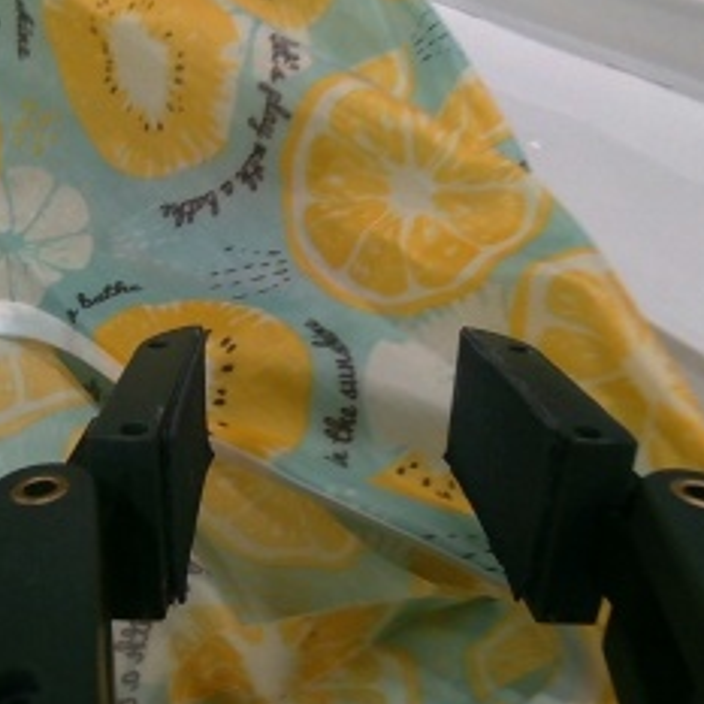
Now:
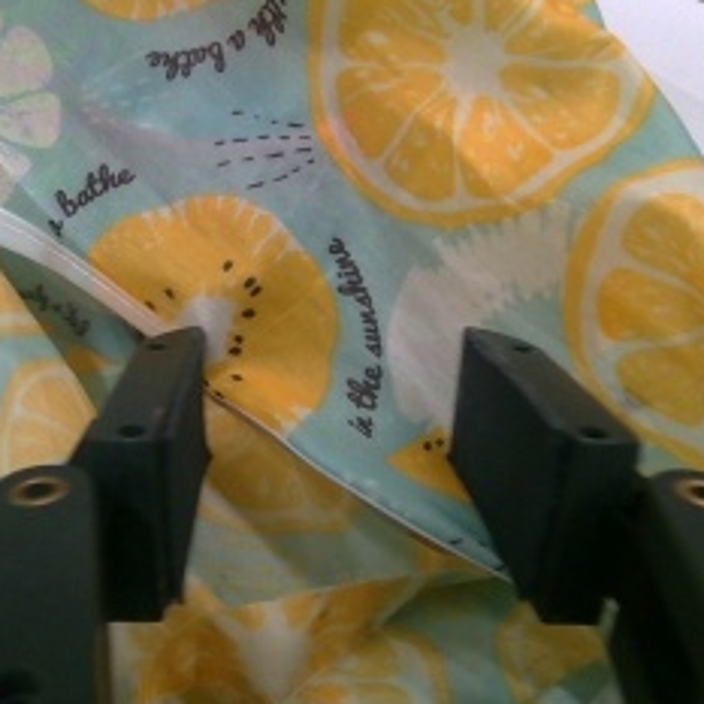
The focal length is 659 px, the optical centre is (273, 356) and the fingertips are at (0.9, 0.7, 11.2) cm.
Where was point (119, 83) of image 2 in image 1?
[140, 228]
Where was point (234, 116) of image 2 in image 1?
[226, 251]
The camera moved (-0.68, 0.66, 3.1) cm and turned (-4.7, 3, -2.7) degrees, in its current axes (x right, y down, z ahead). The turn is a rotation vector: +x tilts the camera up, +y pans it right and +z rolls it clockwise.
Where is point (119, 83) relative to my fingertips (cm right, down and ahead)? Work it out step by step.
Same point in image 1: (140, 228)
Lens distortion: small
With the camera's turn undone = (140, 228) rotated by (4.7, -3, 2.7) degrees = (108, 162)
Disparity in y = 162 - 83 = 79 px
Pixels from centre = 162 - 356 = -194 px
Depth = (focal length × move down - pixels from centre × move ahead) / disparity = (659 × 0.66 - (-194) × 3.1) / 79 = (434.94 - (-601.4)) / 79 = 1036.34 / 79 = 13.1 cm
Right of the camera = (x - centre x) × depth / focal length = (119 - 273) × 13.1 / 659 = -3.1 cm
Down from the camera = (y - centre y) × depth / focal length = (83 - 356) × 13.1 / 659 = -5.4 cm
From the fingertips = (right, down, depth) - fingertips = (-3.1, -5.4, 13.1) - (0.9, 0.7, 11.2) = (-4.0, -6.1, 1.9) cm
Between the fingers? no
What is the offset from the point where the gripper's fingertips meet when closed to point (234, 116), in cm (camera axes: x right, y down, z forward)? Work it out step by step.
Same point in image 1: (226, 251)
Lens distortion: small
With the camera's turn undone = (226, 251) rotated by (4.7, -3, 2.7) degrees = (196, 191)
Disparity in y = 191 - 116 = 75 px
Pixels from centre = 191 - 356 = -165 px
Depth = (focal length × move down - pixels from centre × move ahead) / disparity = (659 × 0.66 - (-165) × 3.1) / 75 = (434.94 - (-511.5)) / 75 = 946.44 / 75 = 12.6 cm
Right of the camera = (x - centre x) × depth / focal length = (234 - 273) × 12.6 / 659 = -0.7 cm
Down from the camera = (y - centre y) × depth / focal length = (116 - 356) × 12.6 / 659 = -4.6 cm
From the fingertips = (right, down, depth) - fingertips = (-0.7, -4.6, 12.6) - (0.9, 0.7, 11.2) = (-1.6, -5.3, 1.4) cm
Between the fingers? no
